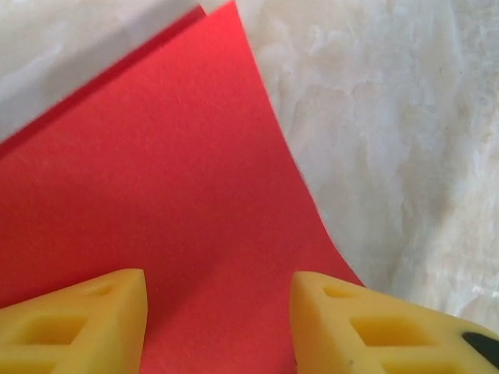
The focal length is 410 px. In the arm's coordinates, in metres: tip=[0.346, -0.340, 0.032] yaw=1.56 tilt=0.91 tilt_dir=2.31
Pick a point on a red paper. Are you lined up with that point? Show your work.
Red paper: pixel (163, 171)
Spot straight below the gripper: (171, 277)
Offset right in the image ~ -0.004 m
Offset up in the image ~ 0.028 m
Image right, in the arm's axes = (cos(yaw), sin(yaw)) = (cos(1.56), sin(1.56)) = (0.011, 1.000)
Image up, in the arm's axes = (-sin(yaw), cos(yaw)) = (-1.000, 0.011)
Move = offset right * image right + offset up * image up = -0.004 * (0.011, 1.000) + 0.028 * (-1.000, 0.011) = (-0.028, -0.004) m
Goal = tip + move = (0.346, -0.340) + (-0.028, -0.004) = (0.318, -0.344) m
Length of the move = sqrt((-0.028)**2 + (-0.004)**2) = 0.028 m
Lined up (within 0.02 m)? 0.028 >= 0.02, so no
